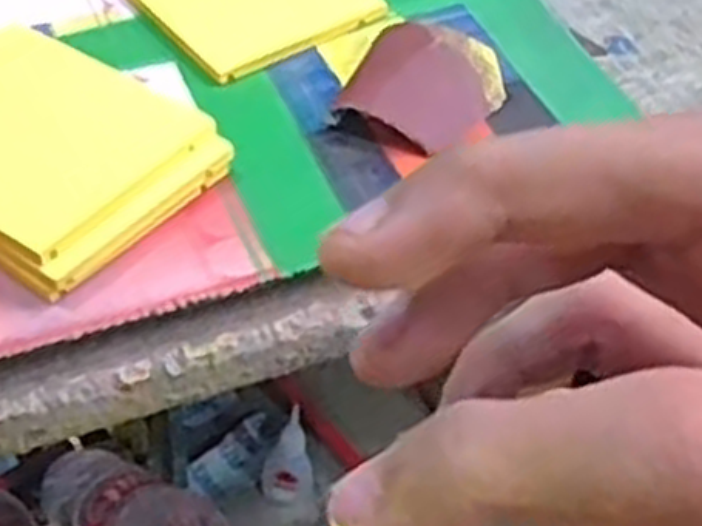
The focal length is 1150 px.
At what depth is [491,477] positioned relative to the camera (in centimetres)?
12.3

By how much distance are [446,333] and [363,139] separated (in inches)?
16.28

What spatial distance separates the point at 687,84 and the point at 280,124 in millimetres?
221

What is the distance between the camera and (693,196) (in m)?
0.133

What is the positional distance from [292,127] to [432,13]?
0.402 ft

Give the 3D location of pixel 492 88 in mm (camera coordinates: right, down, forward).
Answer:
(73, -89, 588)

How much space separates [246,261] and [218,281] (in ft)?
0.052

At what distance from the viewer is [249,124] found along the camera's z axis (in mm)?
574

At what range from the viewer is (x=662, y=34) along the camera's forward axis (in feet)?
2.106

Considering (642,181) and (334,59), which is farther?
(334,59)

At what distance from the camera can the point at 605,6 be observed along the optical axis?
66.2cm

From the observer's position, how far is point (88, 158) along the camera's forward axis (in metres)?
0.521

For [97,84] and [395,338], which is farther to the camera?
[97,84]

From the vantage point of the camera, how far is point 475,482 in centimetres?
12.3

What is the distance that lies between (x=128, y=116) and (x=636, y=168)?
433 millimetres

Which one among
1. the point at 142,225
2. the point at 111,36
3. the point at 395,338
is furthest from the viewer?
the point at 111,36

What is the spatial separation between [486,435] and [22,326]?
0.380 m

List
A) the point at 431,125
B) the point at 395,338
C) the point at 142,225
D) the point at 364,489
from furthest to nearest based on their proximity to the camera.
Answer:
the point at 431,125 > the point at 142,225 > the point at 395,338 > the point at 364,489

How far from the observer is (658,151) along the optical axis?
135mm

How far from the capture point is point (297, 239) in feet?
1.685

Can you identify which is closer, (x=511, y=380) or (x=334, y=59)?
(x=511, y=380)

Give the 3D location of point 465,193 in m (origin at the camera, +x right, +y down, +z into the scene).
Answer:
(0.014, -0.008, 0.138)

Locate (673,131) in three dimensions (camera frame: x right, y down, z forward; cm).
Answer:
(3.8, -1.6, 13.6)
